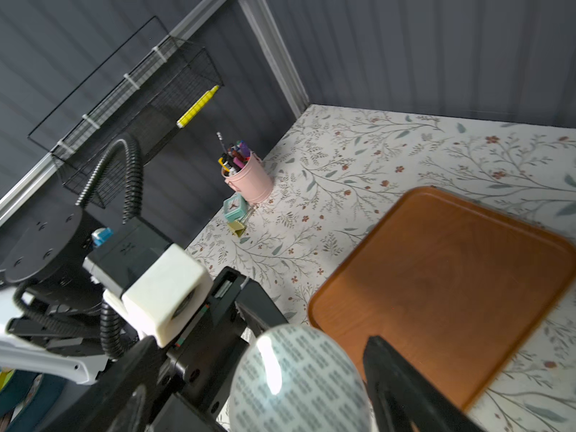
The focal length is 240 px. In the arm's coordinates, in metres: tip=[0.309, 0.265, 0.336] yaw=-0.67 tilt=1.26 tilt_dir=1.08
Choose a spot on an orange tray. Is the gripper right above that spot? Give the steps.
Orange tray: at (452, 280)
Spot straight below the gripper: (270, 353)
Gap right in the image ≈ 0.125 m
Gap up in the image ≈ 0.141 m
Image right, in the arm's axes = (cos(yaw), sin(yaw)) = (cos(-0.67), sin(-0.67)) = (0.784, -0.621)
Image up, in the arm's axes = (-sin(yaw), cos(yaw)) = (0.621, 0.784)
Move = gap right * image right + gap up * image up = 0.125 * (0.784, -0.621) + 0.141 * (0.621, 0.784) = (0.186, 0.033) m
Goal = tip + move = (0.309, 0.265) + (0.186, 0.033) = (0.495, 0.298) m
Length of the move = sqrt(0.186^2 + 0.033^2) = 0.189 m
Lined up (within 0.02 m)? 0.189 >= 0.02, so no
